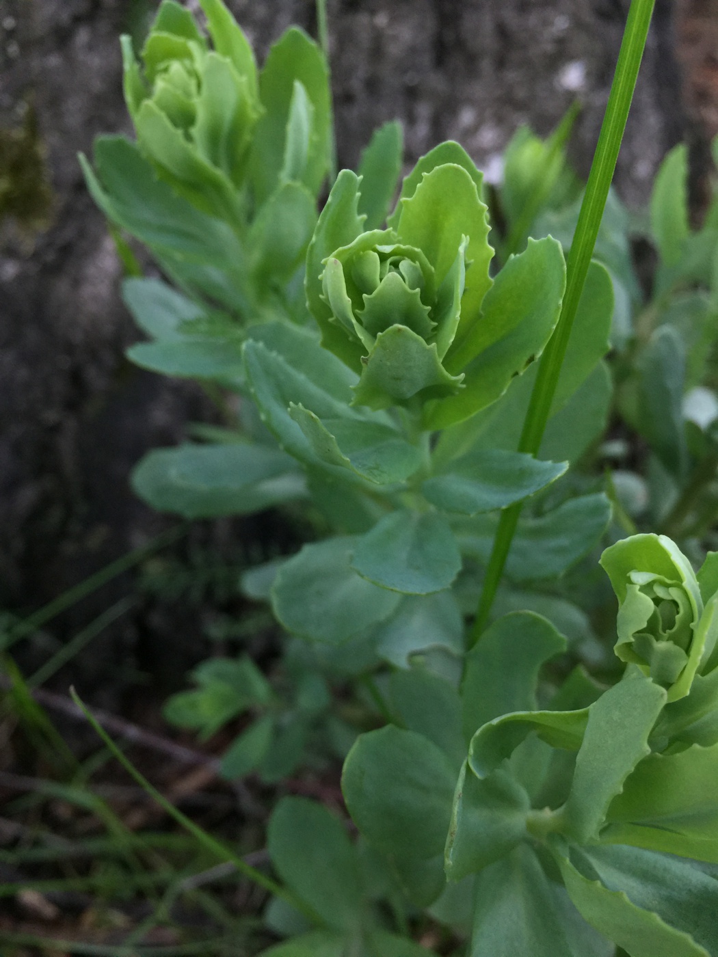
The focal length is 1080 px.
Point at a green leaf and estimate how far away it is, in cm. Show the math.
Position in the image: (571, 389)
Edges: (444, 459), (613, 297)
Size in the image = sqrt((613 - 444)**2 + (459 - 297)**2) = 234 px
True size ~ 5.2 cm
Depth = focal length * true size / size in the image = 1080 * 5.2 / 234 = 24.0 cm
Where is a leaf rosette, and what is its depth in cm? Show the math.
Position in the image: (402, 281)
Edges: (375, 408), (437, 147)
Size in the image = sqrt((437 - 375)**2 + (408 - 147)**2) = 268 px
True size ~ 4.8 cm
Depth = focal length * true size / size in the image = 1080 * 4.8 / 268 = 19.3 cm
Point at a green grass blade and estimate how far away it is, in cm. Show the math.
Position in the image: (194, 828)
Edges: (70, 692), (321, 923)
Size in the image = sqrt((321 - 70)**2 + (923 - 692)**2) = 341 px
True size ~ 7.2 cm
Depth = focal length * true size / size in the image = 1080 * 7.2 / 341 = 22.8 cm
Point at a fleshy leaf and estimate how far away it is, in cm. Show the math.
Position in the image: (323, 246)
Edges: (331, 351), (342, 169)
Size in the image = sqrt((342 - 331)**2 + (351 - 169)**2) = 182 px
True size ~ 3.3 cm
Depth = focal length * true size / size in the image = 1080 * 3.3 / 182 = 19.6 cm
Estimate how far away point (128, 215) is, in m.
0.259
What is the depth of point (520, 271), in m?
0.197
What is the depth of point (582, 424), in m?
0.240
